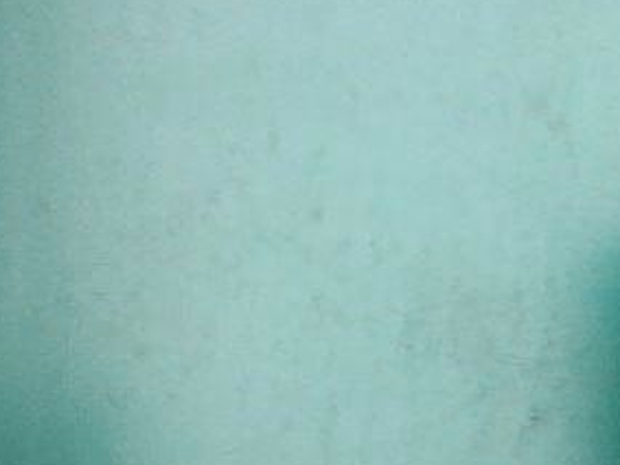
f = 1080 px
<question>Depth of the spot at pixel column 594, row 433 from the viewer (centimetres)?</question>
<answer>Roughly 28.5 centimetres.</answer>
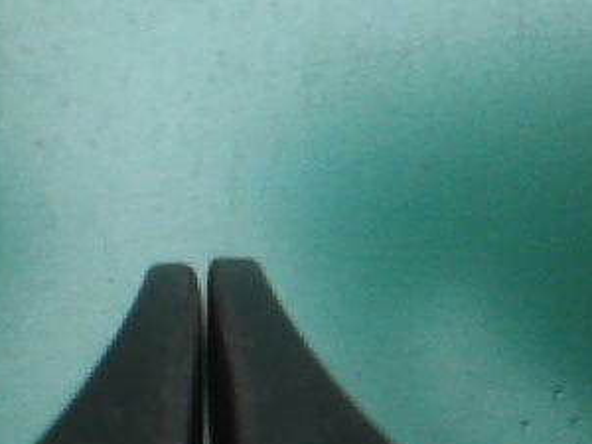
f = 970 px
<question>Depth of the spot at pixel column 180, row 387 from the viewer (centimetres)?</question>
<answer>Roughly 9.0 centimetres.</answer>
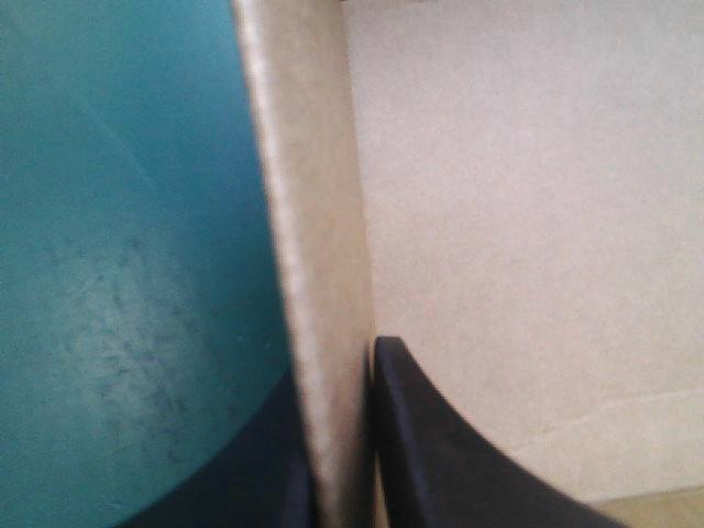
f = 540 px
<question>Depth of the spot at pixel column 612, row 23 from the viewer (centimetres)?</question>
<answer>Roughly 16.9 centimetres.</answer>
